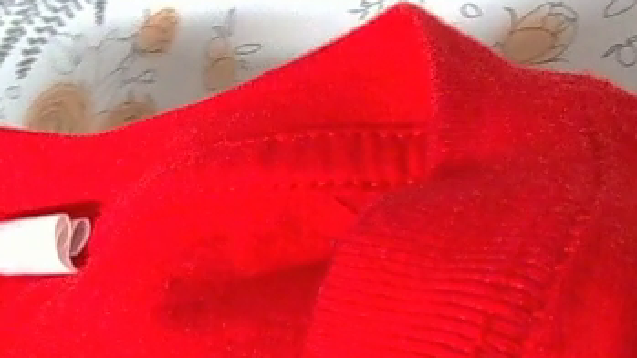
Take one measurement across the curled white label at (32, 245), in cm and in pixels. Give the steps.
Physical span ≈ 1.1 cm
Edge pixels: (30, 218), (35, 276)
Span in pixels = √((35 − 30)² + (276 − 218)²) = 58 px
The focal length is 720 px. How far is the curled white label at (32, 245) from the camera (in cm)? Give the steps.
Depth = focal length × physical span / span in pixels = 720 × 1.1 / 58 = 13.7 cm
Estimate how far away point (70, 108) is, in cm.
26.9
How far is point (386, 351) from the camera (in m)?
0.07
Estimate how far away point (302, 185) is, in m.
0.10
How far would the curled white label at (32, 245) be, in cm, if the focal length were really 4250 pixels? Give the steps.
Depth = focal length × physical span / span in pixels = 4250 × 1.1 / 58 = 80.6 cm
